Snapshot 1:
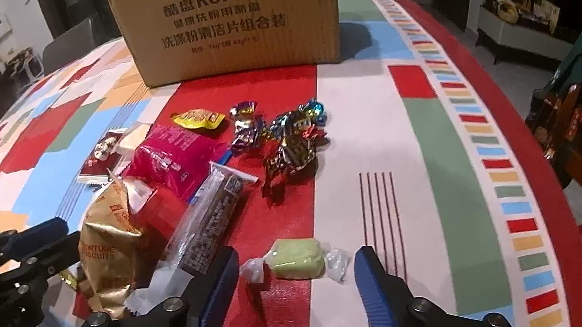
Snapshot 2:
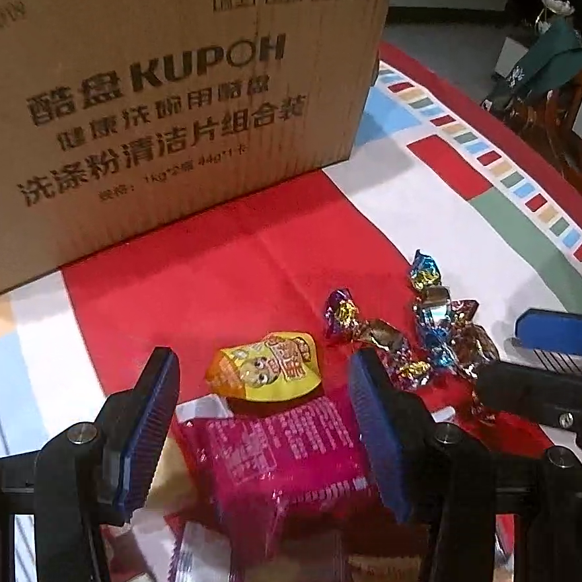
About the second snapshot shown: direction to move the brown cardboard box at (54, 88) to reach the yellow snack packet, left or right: right
